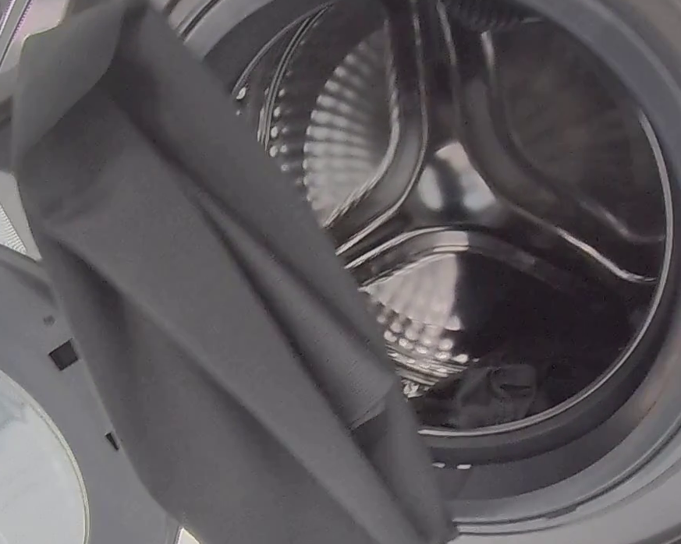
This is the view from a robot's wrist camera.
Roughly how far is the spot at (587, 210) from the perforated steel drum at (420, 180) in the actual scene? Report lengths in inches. 7in
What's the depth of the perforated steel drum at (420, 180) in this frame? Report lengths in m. Approximately 0.45m.
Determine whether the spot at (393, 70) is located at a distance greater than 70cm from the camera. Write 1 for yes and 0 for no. 0
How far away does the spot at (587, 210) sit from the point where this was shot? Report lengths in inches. Approximately 16in.
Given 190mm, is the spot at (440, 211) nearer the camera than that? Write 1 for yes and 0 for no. 0
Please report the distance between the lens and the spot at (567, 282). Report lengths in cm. About 44cm from the camera.
